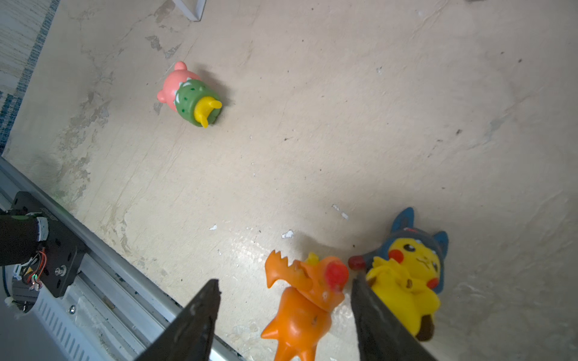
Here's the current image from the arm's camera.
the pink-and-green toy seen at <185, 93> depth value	19.1 cm
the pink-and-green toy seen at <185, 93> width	3.7 cm
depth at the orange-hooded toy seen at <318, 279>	13.3 cm
